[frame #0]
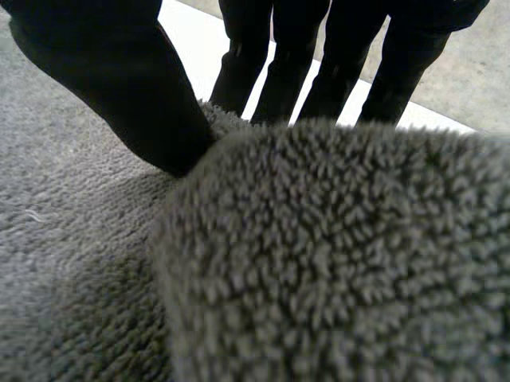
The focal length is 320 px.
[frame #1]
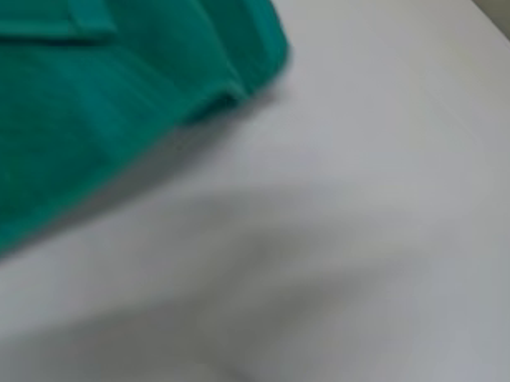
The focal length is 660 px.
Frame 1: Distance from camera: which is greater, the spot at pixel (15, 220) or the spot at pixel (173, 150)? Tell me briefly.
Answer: Probably the spot at pixel (173, 150).
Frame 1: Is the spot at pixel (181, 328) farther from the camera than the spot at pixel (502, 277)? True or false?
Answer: False.
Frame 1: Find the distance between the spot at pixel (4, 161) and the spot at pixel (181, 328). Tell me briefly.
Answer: Roughly 0.085m in a straight line.
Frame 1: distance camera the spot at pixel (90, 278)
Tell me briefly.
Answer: Roughly 0.230m.
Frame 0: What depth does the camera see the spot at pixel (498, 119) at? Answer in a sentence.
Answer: The spot at pixel (498, 119) sits about 0.462m away.
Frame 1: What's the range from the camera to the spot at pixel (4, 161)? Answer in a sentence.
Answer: The spot at pixel (4, 161) sits about 0.228m away.
